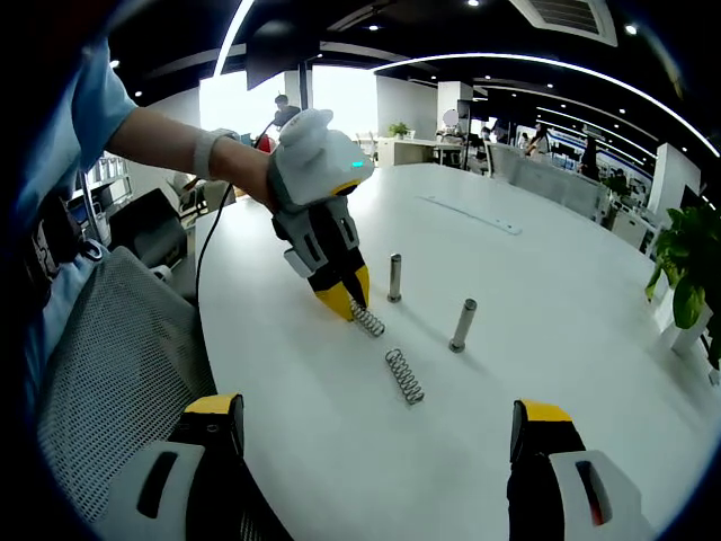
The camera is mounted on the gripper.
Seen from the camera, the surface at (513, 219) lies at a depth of 51 centimeters.
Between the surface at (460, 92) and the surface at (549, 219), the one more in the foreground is the surface at (549, 219).
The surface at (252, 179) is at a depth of 18 centimeters.
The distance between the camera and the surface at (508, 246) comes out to 40 centimeters.
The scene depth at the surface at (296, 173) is 16 centimeters.
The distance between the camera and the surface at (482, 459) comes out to 13 centimeters.
